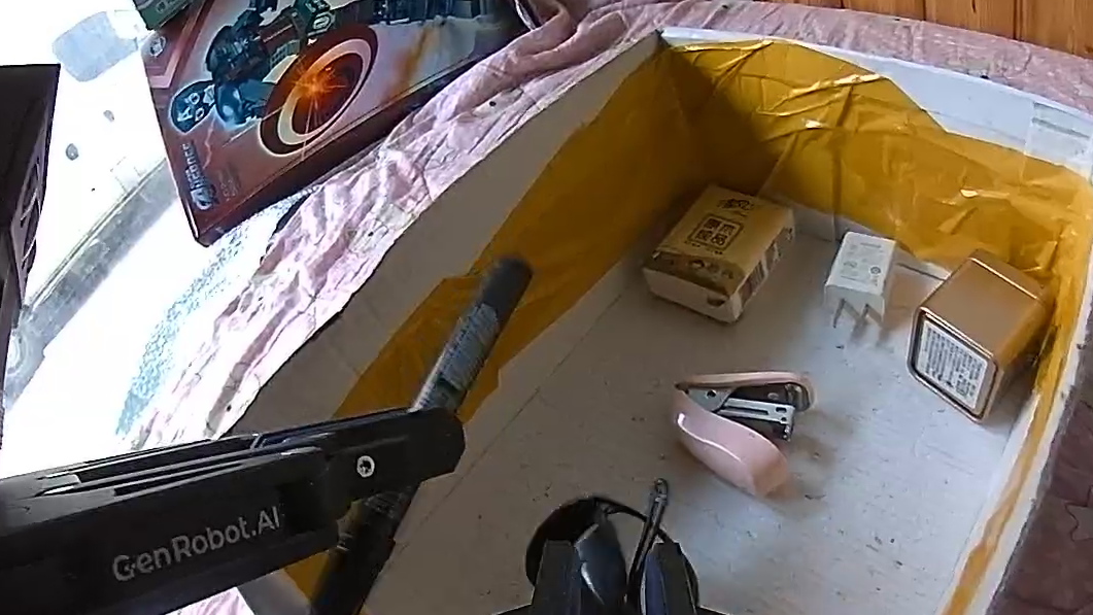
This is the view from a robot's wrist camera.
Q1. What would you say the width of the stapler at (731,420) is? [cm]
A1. 4.7

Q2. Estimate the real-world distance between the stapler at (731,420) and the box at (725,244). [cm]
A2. 10.6

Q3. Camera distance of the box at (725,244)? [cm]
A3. 31.4

